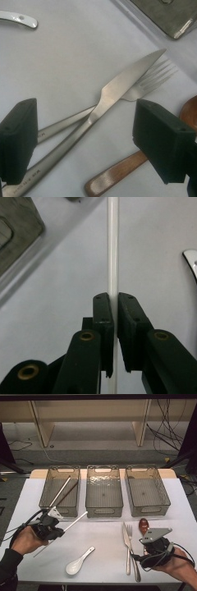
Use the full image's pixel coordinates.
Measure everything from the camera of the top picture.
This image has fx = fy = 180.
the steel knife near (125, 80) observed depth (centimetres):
20.3
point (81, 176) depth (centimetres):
16.8
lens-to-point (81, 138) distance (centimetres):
18.1
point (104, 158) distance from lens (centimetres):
17.9
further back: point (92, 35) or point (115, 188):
point (92, 35)
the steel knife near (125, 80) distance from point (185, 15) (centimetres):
10.4
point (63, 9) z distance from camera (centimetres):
24.1
